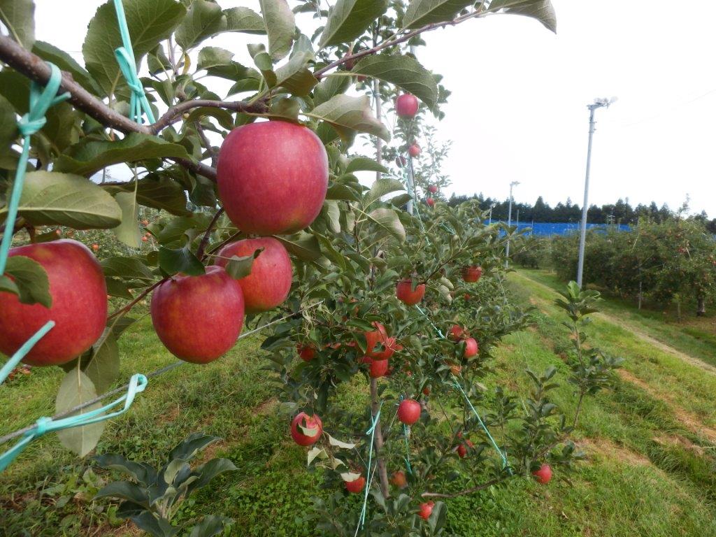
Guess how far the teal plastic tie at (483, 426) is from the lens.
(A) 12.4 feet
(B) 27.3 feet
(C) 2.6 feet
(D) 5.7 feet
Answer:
D
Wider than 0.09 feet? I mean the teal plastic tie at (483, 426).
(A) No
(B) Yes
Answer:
A
